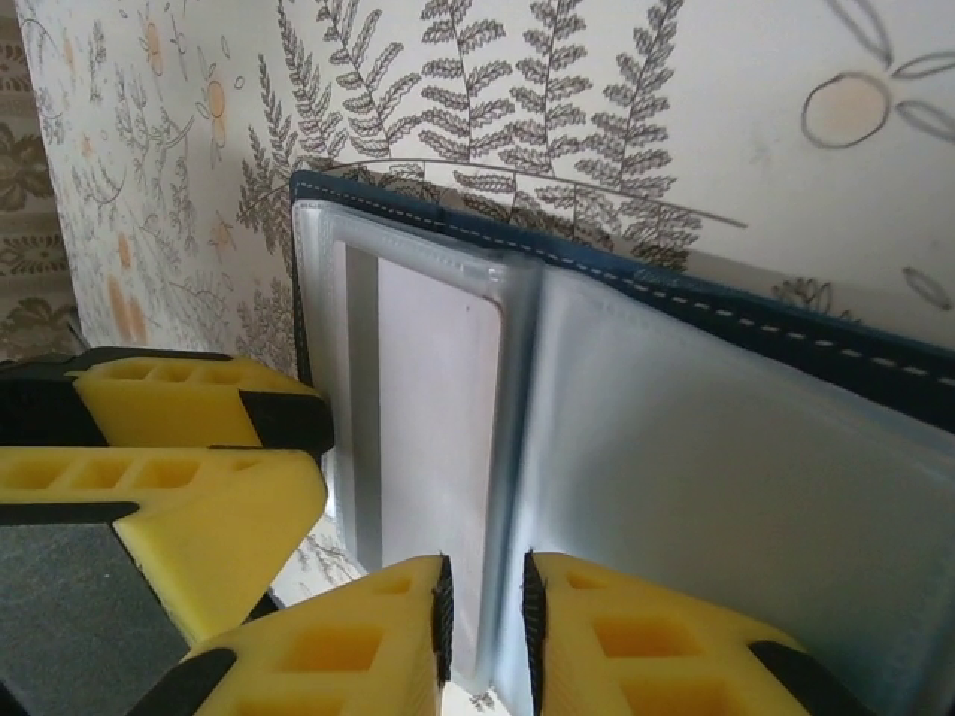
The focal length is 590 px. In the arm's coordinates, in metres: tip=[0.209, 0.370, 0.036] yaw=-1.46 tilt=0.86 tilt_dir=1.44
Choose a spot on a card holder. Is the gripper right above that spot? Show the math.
Card holder: pixel (691, 463)
Going straight down, the gripper lands at: (549, 544)
Error right in the picture ≈ 0.026 m
Error up in the picture ≈ 0.024 m
Picture right, in the arm's axes = (cos(yaw), sin(yaw)) = (cos(-1.46), sin(-1.46)) = (0.111, -0.994)
Picture up, in the arm's axes = (-sin(yaw), cos(yaw)) = (0.994, 0.111)
Move = error right × picture right + error up × picture up = 0.026 × (0.111, -0.994) + 0.024 × (0.994, 0.111) = (0.027, -0.023) m
Goal = tip + move = (0.209, 0.370) + (0.027, -0.023) = (0.236, 0.347) m
Distance to move = √(0.027² + (-0.023)²) = 0.035 m
Lined up (within 0.02 m)? 0.035 ≥ 0.02, so no
